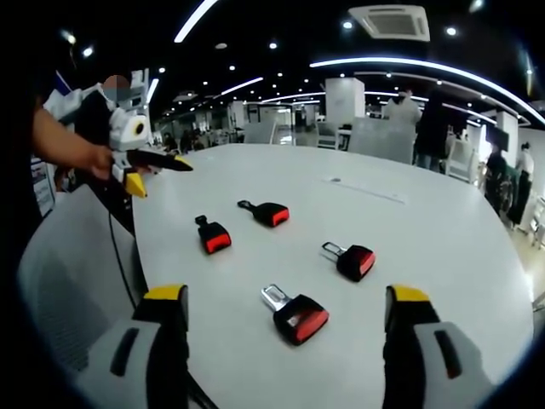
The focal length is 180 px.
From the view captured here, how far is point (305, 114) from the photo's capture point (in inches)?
219.94

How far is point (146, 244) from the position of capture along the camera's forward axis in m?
0.321

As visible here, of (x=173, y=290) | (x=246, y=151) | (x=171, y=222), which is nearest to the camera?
(x=173, y=290)

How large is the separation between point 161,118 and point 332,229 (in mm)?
7359

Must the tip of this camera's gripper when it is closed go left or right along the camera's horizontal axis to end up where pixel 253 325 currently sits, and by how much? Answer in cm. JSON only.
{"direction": "left", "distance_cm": 3.4}

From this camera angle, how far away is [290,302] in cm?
18.3

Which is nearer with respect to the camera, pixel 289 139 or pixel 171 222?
pixel 171 222

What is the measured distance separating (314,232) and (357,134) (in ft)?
3.293

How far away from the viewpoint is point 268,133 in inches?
62.88

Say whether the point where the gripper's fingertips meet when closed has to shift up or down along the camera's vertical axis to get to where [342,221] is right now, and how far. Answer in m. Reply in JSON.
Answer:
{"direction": "up", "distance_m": 0.035}

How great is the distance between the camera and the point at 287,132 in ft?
19.331

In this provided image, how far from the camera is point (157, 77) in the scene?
107.46 inches

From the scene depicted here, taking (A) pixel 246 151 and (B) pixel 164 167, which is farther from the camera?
(A) pixel 246 151

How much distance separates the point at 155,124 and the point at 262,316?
7.389m

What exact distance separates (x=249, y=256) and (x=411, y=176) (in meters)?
0.771

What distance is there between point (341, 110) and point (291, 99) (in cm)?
237.7

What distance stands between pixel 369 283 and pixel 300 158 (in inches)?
32.44

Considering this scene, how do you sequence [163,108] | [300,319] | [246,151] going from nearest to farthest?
[300,319]
[246,151]
[163,108]

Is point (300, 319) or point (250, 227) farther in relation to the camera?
point (250, 227)

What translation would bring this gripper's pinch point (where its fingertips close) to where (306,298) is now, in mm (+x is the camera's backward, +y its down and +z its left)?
(-59, 40, -28)

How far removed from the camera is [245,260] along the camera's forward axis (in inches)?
11.14

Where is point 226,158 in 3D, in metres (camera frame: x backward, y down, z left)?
(-1.061, -0.310, 0.323)

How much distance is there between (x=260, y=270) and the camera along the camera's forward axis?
26.2cm

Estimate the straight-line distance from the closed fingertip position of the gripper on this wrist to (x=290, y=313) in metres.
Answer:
0.065

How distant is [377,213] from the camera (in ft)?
1.270

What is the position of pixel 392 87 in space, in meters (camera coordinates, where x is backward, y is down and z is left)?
(-3.995, -3.982, -3.748)

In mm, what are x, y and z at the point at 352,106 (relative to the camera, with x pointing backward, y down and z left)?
(-4056, -2811, -2033)
